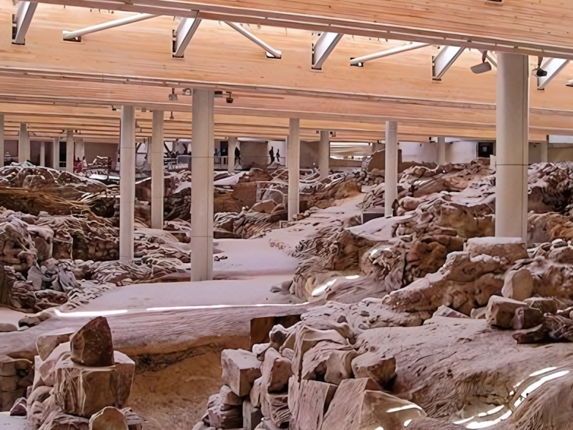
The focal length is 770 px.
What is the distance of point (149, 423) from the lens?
1140cm

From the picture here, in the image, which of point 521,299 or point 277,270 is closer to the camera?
point 521,299

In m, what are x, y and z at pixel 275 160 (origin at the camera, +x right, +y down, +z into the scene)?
(-0.70, -3.55, 50.06)

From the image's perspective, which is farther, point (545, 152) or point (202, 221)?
point (545, 152)

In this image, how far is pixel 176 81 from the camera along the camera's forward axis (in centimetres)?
1491

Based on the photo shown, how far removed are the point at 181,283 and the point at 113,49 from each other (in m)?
6.14

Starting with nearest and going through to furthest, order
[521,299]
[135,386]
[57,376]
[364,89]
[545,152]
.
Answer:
[57,376] → [521,299] → [135,386] → [364,89] → [545,152]

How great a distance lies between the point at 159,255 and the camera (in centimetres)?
2215

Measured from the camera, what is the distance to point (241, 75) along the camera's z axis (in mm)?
15205

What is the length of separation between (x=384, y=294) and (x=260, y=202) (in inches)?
672

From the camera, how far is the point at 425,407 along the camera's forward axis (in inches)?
262

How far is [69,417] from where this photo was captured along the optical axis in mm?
6358

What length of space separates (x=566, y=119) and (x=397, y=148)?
6336 millimetres

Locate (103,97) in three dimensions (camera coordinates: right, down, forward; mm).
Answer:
(-4482, -2864, 19135)

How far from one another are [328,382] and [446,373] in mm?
1227

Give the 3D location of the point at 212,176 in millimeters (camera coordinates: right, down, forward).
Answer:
(-1730, -905, 18159)

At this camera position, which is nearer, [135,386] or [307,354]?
[307,354]

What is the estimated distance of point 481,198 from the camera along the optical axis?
17517mm

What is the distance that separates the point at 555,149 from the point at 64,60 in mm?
34179

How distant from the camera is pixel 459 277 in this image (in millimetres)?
10714

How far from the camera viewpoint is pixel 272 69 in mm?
15370

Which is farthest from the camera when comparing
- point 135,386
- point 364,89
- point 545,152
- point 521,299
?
point 545,152

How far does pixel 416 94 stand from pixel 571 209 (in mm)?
4278
